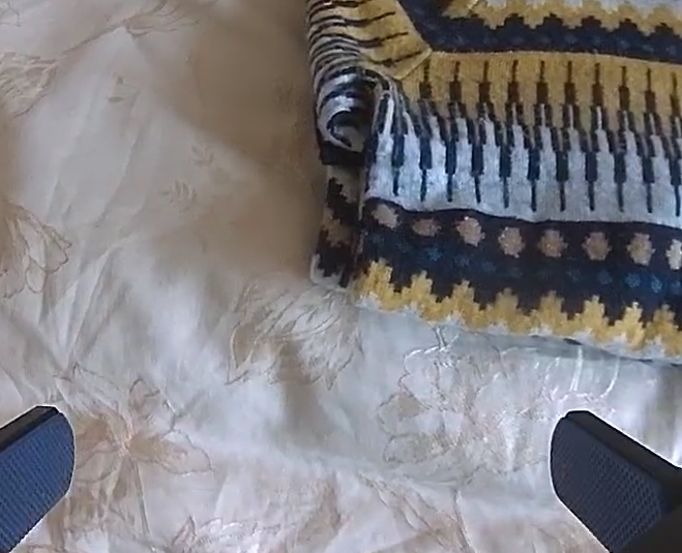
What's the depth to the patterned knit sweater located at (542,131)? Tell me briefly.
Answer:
The depth is 12.4 in.
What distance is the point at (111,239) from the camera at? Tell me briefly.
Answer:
That's 12.8 in.
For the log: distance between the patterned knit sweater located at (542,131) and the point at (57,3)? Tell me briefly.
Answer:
Somewhere around 10.5 in.
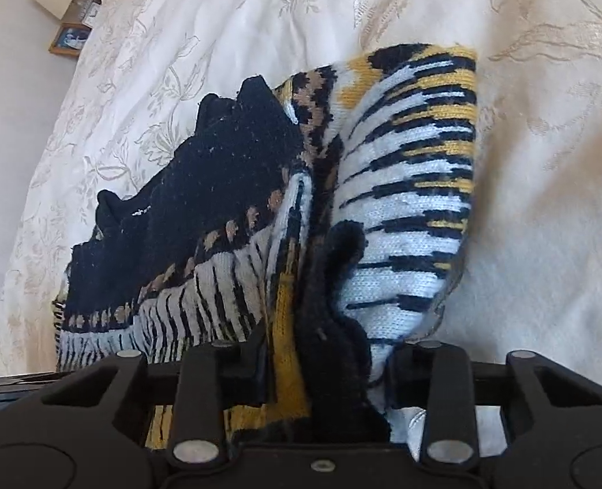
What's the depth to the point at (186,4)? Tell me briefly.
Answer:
The depth is 16.0 in.
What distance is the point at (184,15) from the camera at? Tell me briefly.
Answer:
That's 15.7 in.
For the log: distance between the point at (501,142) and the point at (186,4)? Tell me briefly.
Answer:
Somewhere around 16.3 in.
